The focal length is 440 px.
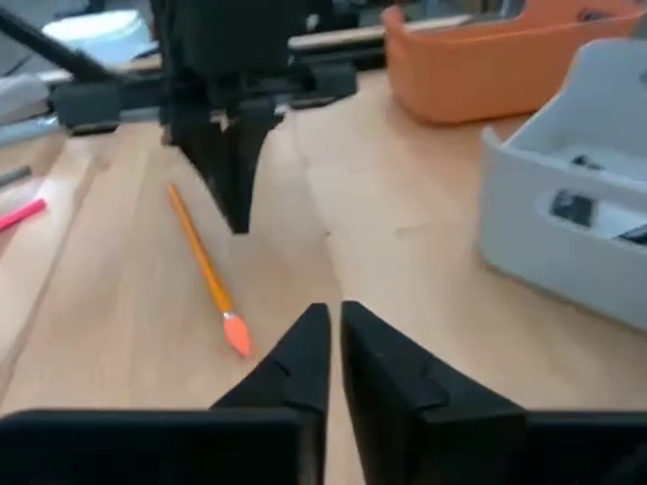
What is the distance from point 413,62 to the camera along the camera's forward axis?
39.5 centimetres

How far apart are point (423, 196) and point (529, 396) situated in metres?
0.166

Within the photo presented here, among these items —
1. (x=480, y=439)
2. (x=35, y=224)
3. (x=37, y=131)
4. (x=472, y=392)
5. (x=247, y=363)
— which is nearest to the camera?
(x=480, y=439)

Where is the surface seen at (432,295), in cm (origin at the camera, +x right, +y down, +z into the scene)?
(6.2, 3.1, 25.8)

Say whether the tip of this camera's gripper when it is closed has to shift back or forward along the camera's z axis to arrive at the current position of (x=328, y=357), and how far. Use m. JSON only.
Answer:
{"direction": "back", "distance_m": 0.034}

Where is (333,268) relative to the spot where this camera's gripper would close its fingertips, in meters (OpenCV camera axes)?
(0.004, -0.002, 0.168)

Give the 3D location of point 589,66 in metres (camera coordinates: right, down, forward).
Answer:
(0.197, -0.131, 0.338)

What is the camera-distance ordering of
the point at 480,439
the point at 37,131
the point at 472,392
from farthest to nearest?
the point at 37,131
the point at 472,392
the point at 480,439

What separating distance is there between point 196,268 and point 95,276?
0.069 metres

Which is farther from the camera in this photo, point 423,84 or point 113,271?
point 423,84

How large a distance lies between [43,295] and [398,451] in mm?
277

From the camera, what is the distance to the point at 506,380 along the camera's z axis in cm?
21.4

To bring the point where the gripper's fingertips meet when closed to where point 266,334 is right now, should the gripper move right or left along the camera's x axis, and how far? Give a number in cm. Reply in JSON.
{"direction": "left", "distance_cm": 3.4}

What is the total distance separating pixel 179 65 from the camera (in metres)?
0.235

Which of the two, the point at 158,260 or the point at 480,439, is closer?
the point at 480,439

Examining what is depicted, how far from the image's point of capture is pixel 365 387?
0.082m

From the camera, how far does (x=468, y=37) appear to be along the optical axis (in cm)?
47.1

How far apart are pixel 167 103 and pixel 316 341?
0.207 m

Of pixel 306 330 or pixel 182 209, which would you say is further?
pixel 182 209

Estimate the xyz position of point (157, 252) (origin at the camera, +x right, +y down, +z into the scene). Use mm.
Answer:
(-116, 7, 295)

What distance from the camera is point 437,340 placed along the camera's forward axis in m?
0.234

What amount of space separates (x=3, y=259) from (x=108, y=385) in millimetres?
158

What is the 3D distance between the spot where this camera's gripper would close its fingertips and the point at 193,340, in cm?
15.2

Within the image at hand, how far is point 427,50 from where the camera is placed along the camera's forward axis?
1.222ft

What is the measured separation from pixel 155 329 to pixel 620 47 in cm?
37.5

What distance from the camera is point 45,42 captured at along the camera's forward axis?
45.1 centimetres

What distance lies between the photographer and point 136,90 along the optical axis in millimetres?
238
